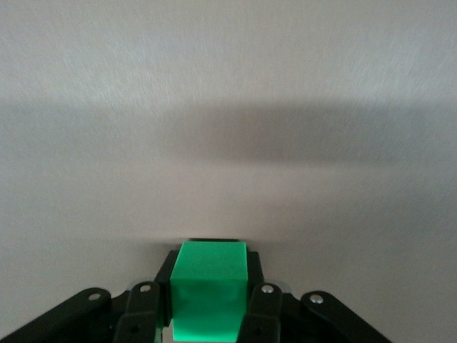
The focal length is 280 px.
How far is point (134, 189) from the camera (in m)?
0.144
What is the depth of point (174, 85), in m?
0.132
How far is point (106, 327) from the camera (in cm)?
10.5
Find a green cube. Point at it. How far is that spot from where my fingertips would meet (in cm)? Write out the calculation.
Where the fingertips would meet: pixel (213, 279), depth ≈ 16.4 cm
Green cube: pixel (210, 290), depth ≈ 12.6 cm
Forward = object depth - fingertip depth = 12.6 - 16.4 = -3.8 cm
Right of the fingertips ≈ 0.1 cm
Down from the fingertips ≈ -0.9 cm
Total distance = √(forward² + right² + down²) = √((-3.8)² + 0.1² + (-0.9)²) = 3.9 cm
